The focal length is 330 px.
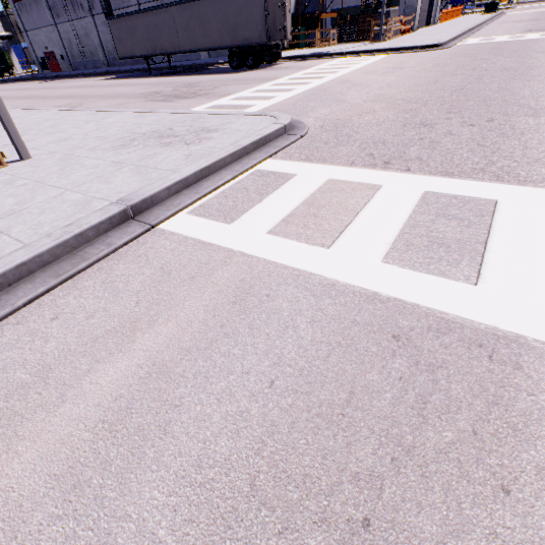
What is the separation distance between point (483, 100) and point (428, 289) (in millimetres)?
7858

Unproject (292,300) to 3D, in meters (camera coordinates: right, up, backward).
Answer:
(0.17, -0.26, -3.01)

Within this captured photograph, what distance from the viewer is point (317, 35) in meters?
25.1

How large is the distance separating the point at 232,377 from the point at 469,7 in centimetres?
9420

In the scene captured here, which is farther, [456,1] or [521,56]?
[456,1]

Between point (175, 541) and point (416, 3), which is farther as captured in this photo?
point (416, 3)

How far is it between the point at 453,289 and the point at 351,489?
6.44 feet

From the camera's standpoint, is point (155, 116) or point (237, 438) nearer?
point (237, 438)

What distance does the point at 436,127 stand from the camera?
22.5 ft

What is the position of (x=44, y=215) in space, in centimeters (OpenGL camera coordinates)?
(-323, 81, -440)

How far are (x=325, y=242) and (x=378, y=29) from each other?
26.6m

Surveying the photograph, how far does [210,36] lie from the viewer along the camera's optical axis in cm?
2080

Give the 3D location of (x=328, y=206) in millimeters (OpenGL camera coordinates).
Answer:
(749, 887, -4448)

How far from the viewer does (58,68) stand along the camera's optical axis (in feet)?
141

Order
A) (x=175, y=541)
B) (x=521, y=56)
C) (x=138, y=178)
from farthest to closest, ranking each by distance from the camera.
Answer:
(x=521, y=56), (x=138, y=178), (x=175, y=541)

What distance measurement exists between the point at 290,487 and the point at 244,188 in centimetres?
428

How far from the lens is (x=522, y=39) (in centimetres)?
1804

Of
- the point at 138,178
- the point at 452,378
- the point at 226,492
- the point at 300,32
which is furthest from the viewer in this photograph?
the point at 300,32

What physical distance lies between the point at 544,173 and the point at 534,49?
14.7 meters

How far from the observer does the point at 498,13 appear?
127 ft

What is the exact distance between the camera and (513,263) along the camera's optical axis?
320 centimetres

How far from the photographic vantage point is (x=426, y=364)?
2.38m

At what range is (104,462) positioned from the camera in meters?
1.96
